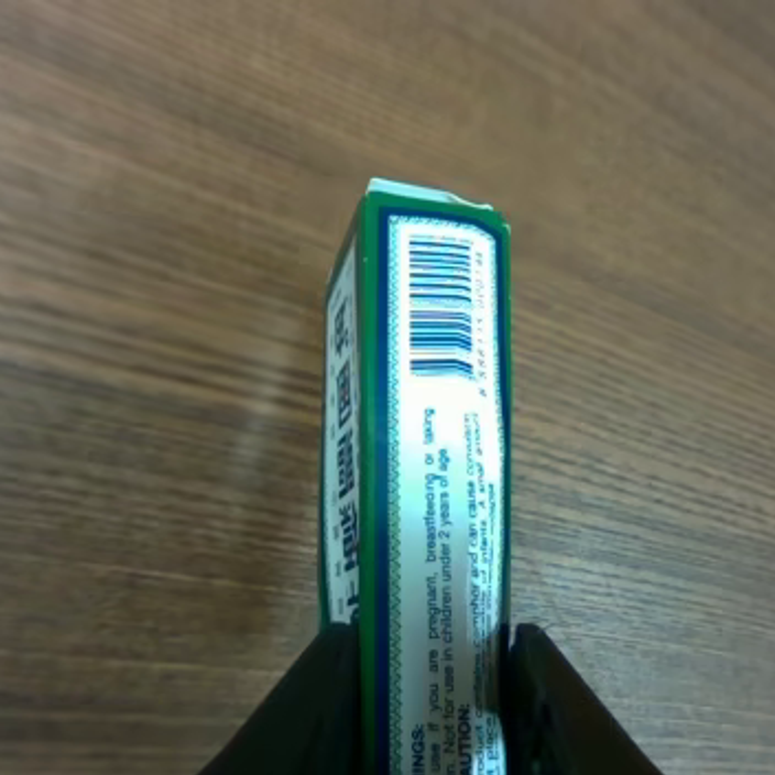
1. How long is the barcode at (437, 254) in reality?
18 millimeters
